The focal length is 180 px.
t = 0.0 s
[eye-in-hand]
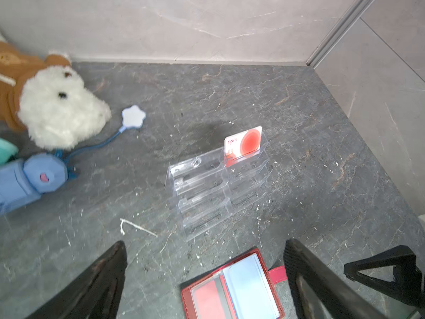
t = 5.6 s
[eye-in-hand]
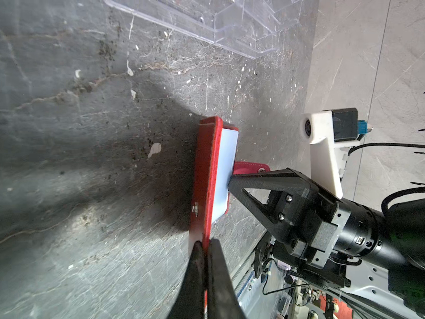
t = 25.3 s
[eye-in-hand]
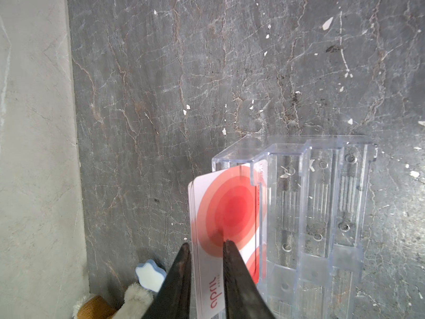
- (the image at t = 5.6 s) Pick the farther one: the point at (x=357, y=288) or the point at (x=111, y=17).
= point at (x=357, y=288)
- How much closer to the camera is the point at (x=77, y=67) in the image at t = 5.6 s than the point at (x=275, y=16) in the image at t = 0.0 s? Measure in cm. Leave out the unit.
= 43.8
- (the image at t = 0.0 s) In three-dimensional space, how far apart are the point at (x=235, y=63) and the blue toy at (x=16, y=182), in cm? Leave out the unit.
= 59.8
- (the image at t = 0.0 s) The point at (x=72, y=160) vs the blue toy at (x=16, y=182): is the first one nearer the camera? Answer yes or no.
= No
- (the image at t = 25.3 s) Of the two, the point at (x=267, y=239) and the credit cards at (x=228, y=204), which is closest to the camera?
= credit cards at (x=228, y=204)
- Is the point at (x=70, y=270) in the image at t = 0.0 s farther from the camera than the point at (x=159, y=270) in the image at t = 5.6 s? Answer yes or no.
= Yes
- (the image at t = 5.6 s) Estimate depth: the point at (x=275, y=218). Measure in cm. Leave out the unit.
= 21.0
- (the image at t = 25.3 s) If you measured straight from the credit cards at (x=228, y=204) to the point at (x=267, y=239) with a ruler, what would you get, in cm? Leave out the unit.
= 12.9
